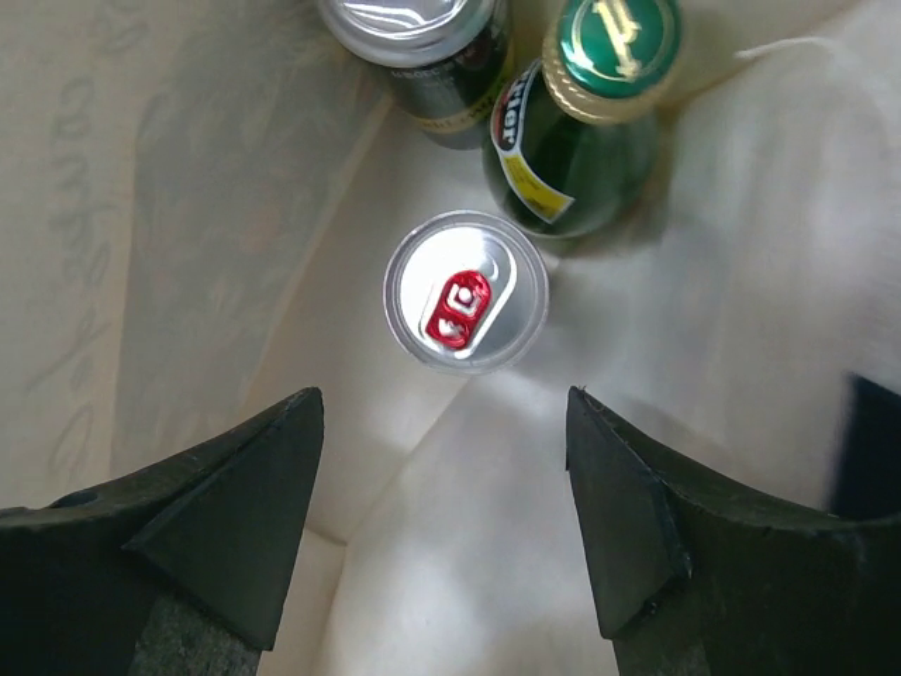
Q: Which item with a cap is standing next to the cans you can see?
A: A bottle
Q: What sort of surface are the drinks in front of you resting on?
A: They are on a pale, creased surface that looks like paper or thin sheeting.
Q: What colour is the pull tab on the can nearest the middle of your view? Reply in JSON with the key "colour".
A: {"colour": "red"}
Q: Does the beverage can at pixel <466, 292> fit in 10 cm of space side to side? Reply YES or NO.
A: YES
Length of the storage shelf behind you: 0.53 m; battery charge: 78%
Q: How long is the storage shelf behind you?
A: 0.53 m
